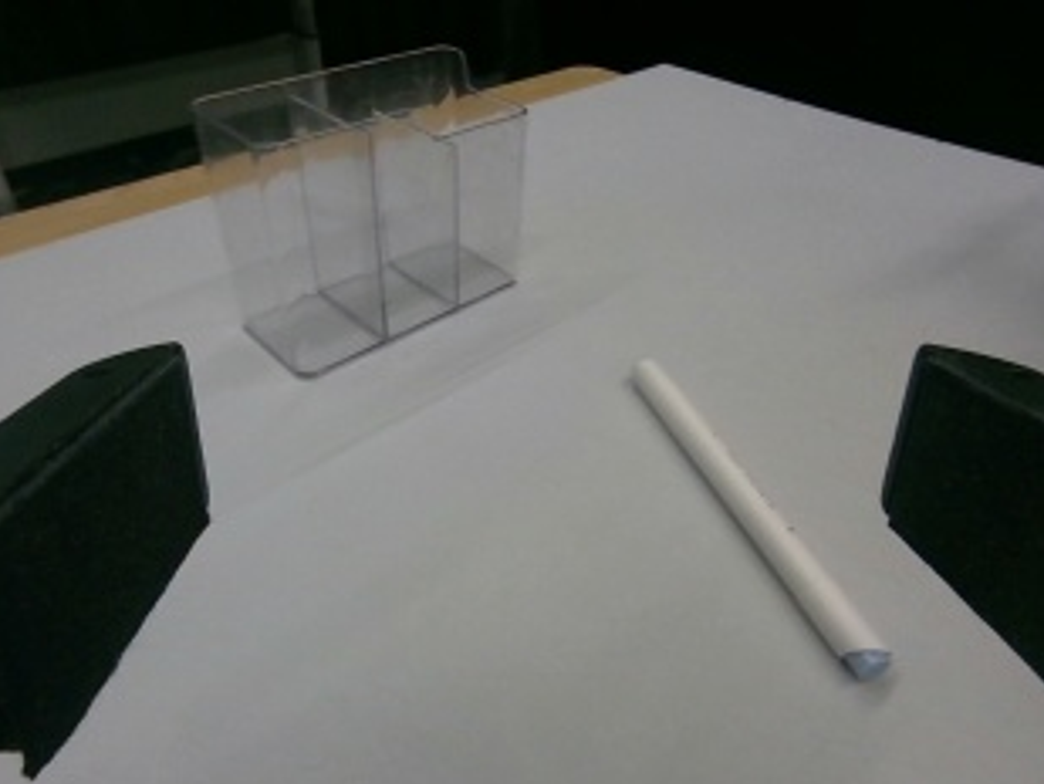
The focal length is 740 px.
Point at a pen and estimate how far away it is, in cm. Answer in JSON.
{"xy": [829, 609], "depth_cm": 21.7}
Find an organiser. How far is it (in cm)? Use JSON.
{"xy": [359, 153], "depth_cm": 27.1}
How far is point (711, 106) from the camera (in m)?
0.60
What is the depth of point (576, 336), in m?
0.34
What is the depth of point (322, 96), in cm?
31.0
